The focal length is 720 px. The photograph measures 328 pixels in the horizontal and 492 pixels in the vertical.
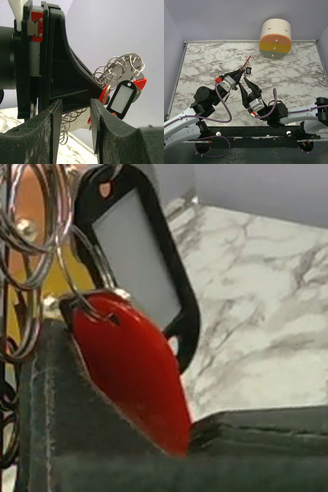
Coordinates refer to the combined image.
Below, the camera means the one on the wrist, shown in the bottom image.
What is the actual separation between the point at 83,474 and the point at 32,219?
0.095 m

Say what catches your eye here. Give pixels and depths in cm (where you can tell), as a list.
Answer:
- keyring (15, 177)
- dark-headed key (141, 253): 14.1 cm
- red-headed key (136, 372): 12.7 cm

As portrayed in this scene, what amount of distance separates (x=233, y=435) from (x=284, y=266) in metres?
0.734

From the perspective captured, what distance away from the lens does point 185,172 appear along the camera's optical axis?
103.8 cm

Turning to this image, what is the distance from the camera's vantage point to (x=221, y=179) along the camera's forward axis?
1017 mm

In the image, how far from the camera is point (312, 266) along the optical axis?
0.827m

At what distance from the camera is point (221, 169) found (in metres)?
1.006

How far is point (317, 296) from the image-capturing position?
2.556 feet

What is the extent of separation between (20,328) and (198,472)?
0.093 m

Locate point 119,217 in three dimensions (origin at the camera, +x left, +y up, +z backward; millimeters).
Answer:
(9, 21, -135)

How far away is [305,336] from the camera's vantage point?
2.405 ft

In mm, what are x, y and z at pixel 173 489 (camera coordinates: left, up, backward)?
(0, -7, -35)

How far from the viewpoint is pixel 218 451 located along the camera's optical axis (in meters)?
0.120

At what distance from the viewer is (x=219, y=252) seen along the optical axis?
2.922ft

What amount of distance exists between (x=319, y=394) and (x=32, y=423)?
0.595 meters
